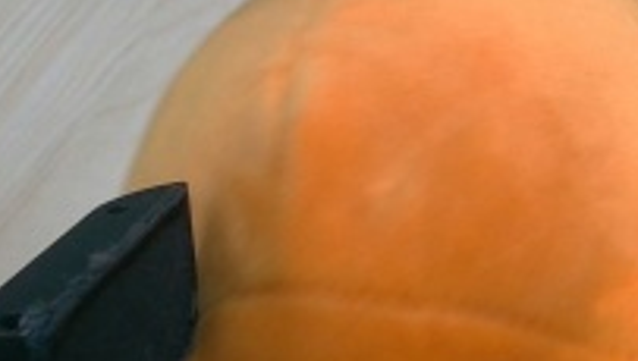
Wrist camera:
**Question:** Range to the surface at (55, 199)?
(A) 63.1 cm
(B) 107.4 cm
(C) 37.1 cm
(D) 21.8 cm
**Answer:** (D)

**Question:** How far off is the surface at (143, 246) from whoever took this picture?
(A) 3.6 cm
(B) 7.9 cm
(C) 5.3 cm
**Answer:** (B)

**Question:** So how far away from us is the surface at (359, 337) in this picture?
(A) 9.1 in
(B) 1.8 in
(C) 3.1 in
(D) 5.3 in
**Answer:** (C)

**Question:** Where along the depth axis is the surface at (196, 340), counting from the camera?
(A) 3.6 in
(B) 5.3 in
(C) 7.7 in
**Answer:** (A)

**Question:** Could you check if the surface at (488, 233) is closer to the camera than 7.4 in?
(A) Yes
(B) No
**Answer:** (A)

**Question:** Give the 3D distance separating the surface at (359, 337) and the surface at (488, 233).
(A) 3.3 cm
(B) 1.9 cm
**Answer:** (B)

